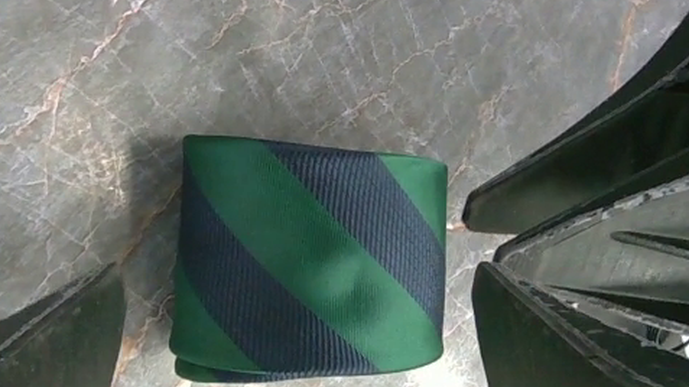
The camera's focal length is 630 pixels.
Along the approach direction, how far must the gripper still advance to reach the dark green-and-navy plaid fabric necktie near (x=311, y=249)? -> Approximately 16 millimeters.
